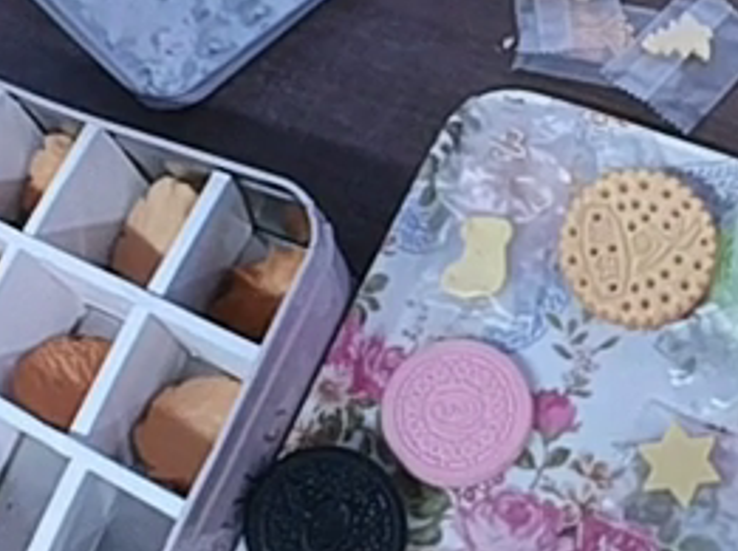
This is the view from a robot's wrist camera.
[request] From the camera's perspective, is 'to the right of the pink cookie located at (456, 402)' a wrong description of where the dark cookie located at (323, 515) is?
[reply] yes
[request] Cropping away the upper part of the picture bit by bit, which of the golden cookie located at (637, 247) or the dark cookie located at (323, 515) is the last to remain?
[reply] the dark cookie
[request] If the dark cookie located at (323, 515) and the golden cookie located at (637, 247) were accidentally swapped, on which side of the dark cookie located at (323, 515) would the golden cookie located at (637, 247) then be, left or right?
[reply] left
